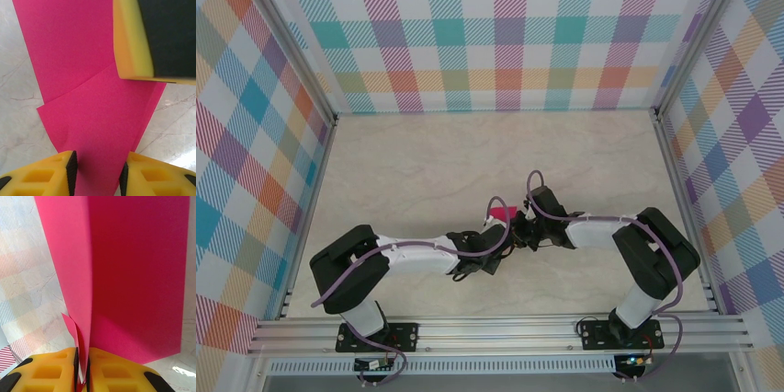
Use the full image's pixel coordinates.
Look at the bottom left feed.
Measured from the fingertips, the paper @ (134, 277) is 5.2 cm away.
